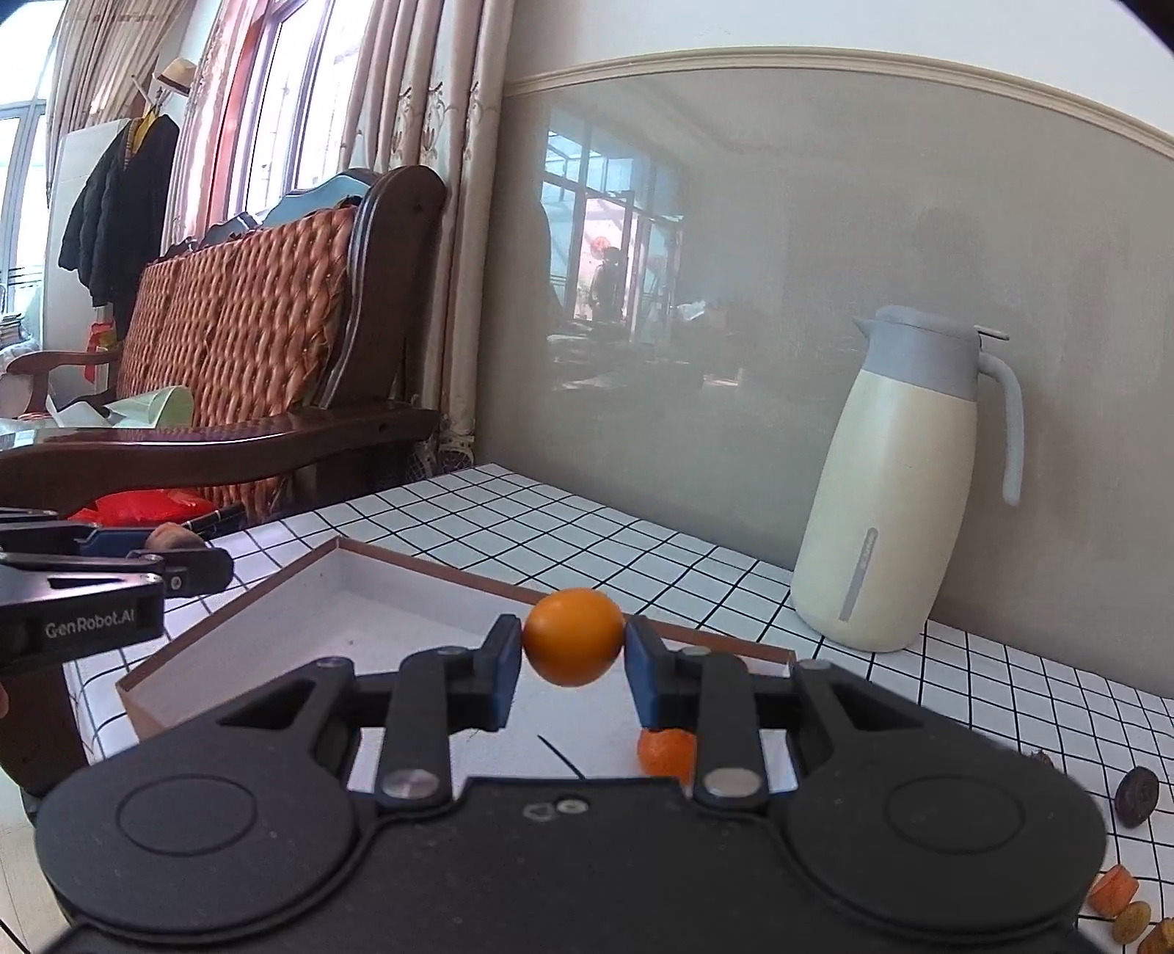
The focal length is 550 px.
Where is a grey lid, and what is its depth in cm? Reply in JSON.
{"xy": [894, 312], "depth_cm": 34.8}
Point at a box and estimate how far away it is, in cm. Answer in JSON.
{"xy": [368, 604], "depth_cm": 38.3}
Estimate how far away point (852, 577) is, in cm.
38.4
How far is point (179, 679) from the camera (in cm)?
23.6
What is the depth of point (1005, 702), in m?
0.32
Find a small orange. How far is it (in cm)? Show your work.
Position in the image: (572, 634)
Endpoints: (573, 588), (573, 686)
Apparent size = 686 - 588 = 98 px
Physical size ≈ 2.6 cm
Depth = focal length · physical size / apparent size = 550 · 2.6 / 98 = 14.6 cm
